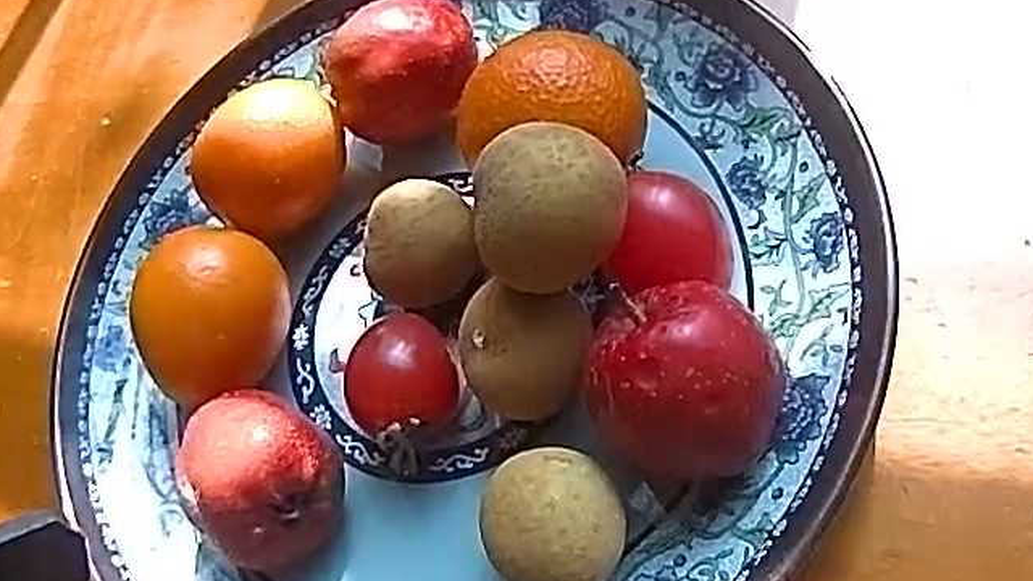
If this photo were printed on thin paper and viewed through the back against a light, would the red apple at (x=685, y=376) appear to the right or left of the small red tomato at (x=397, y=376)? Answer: left
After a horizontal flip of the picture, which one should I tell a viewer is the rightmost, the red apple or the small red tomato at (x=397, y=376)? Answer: the small red tomato
